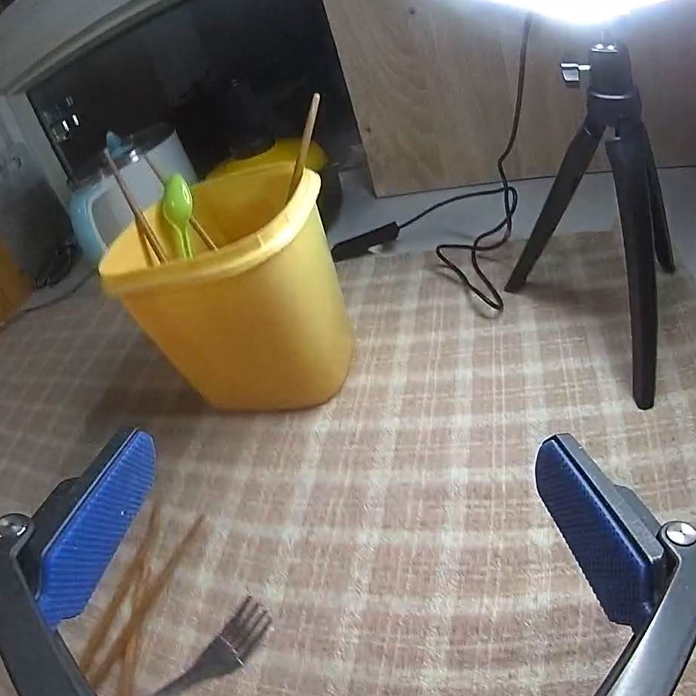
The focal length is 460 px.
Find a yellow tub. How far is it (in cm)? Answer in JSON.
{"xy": [252, 321], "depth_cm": 26.5}
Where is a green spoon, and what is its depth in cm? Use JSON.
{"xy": [177, 195], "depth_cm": 32.3}
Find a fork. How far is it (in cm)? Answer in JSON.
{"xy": [244, 632], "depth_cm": 20.1}
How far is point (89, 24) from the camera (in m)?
0.509
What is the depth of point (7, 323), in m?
0.620
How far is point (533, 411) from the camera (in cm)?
26.4
